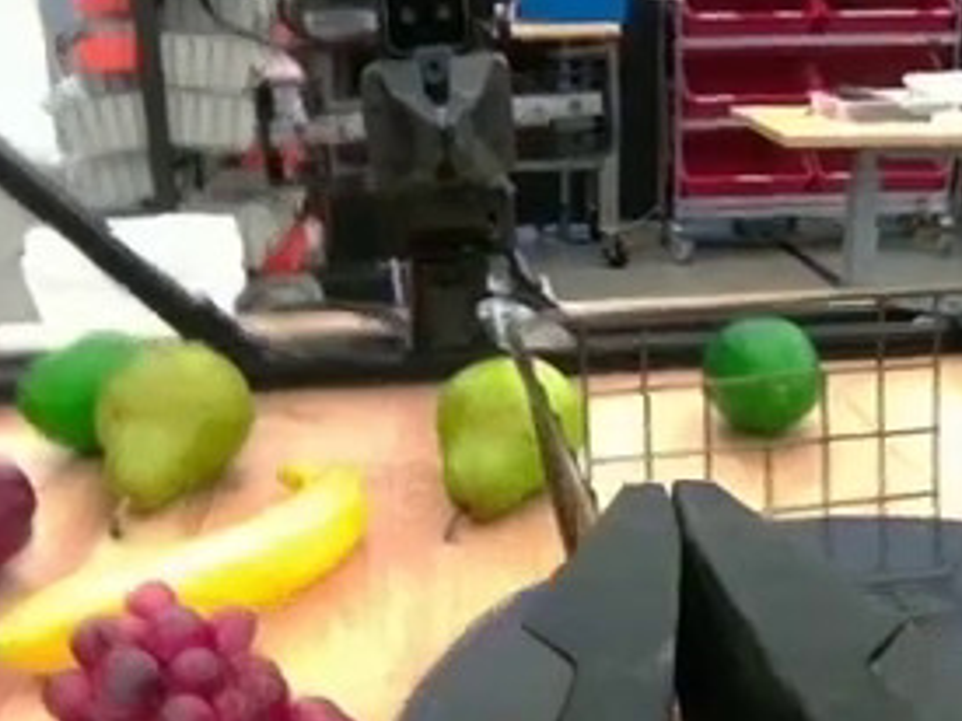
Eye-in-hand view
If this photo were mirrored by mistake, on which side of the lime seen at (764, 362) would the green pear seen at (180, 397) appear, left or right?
right
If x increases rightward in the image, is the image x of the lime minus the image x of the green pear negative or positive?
positive
